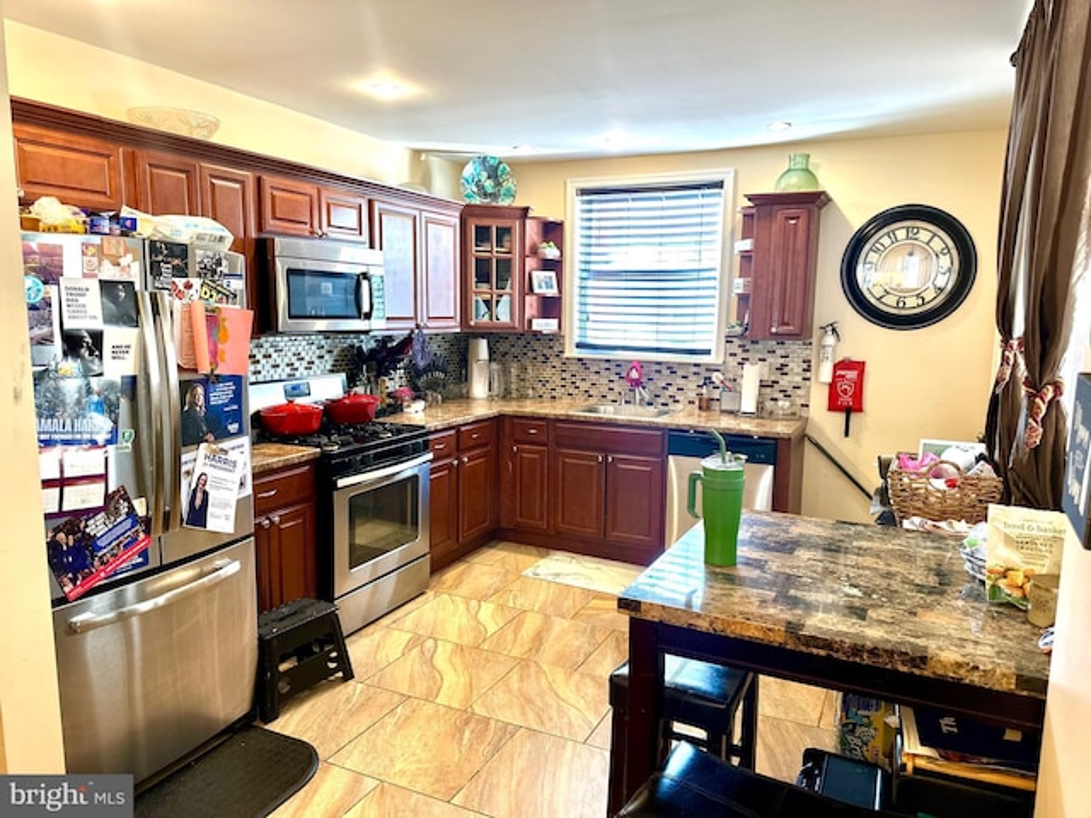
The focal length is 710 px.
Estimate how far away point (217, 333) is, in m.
2.400
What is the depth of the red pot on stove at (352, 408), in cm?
380.1
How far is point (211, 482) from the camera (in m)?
2.412
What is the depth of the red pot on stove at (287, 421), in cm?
342.6
